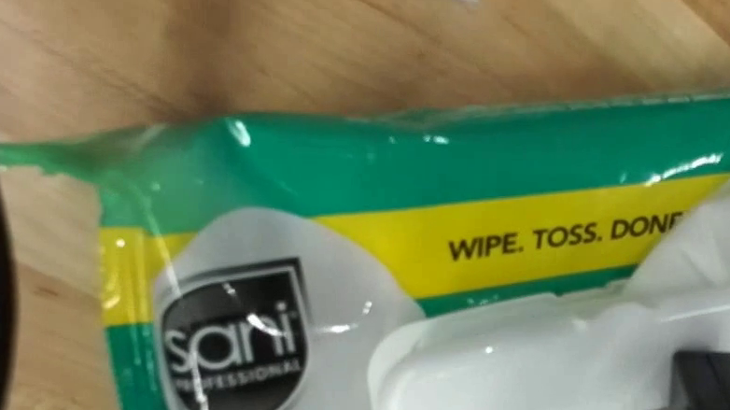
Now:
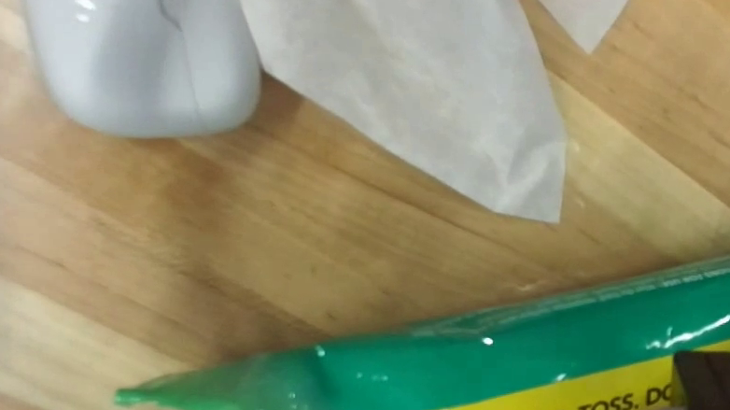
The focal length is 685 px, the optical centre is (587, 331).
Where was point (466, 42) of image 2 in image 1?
out of view
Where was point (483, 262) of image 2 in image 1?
[383, 46]
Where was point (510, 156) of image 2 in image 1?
out of view
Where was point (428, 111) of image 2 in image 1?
out of view
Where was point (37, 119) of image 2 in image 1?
out of view
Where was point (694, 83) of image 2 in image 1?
out of view
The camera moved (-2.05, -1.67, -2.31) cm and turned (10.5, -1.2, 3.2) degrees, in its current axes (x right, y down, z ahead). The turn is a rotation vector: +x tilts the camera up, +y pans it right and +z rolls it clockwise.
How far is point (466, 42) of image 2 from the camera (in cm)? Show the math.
Same point in image 1: out of view, so can't triangulate
Depth by eye ≈ 19.4 cm
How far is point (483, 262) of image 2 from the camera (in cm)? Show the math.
Same point in image 1: (383, 46)
Lens distortion: small
With the camera's turn undone = (383, 46) rotated by (-10.5, 1.2, -3.2) degrees = (398, 196)
Parallax in x = 398 − 483 = -85 px
Pixels from centre = 398 − 587 = -189 px
Depth = (focal length × move right − pixels from centre × move ahead) / parallax = (685 × (-2.05) − (-189) × (-2.31)) / (-85) = (-1404.25 − 436.59) / (-85) = -1840.84 / (-85) = 21.7 cm
